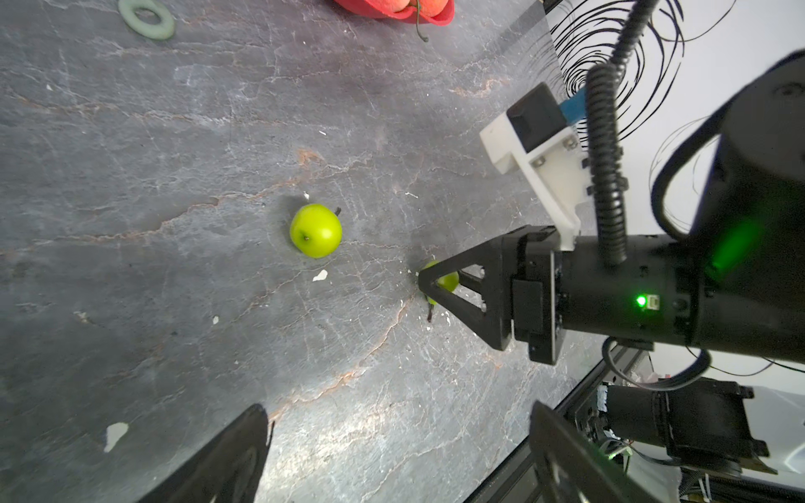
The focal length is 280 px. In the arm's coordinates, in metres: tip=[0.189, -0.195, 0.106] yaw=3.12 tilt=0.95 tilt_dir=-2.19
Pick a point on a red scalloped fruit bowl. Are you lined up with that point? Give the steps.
Red scalloped fruit bowl: pixel (440, 19)
Where the gripper would land, going straight down: (294, 383)
Gap right in the picture ≈ 0.093 m
Gap up in the picture ≈ 0.295 m
Picture right, in the arm's axes = (cos(yaw), sin(yaw)) = (cos(3.12), sin(3.12)) = (-1.000, 0.022)
Picture up, in the arm's axes = (-sin(yaw), cos(yaw)) = (-0.022, -1.000)
Move = gap right * picture right + gap up * picture up = 0.093 * (-1.000, 0.022) + 0.295 * (-0.022, -1.000) = (-0.099, -0.293) m
Target = tip + move = (0.189, -0.195) + (-0.099, -0.293) = (0.090, -0.488) m
Length of the move = sqrt((-0.099)^2 + (-0.293)^2) = 0.309 m
Lined up (within 0.02 m)? 0.309 >= 0.02, so no
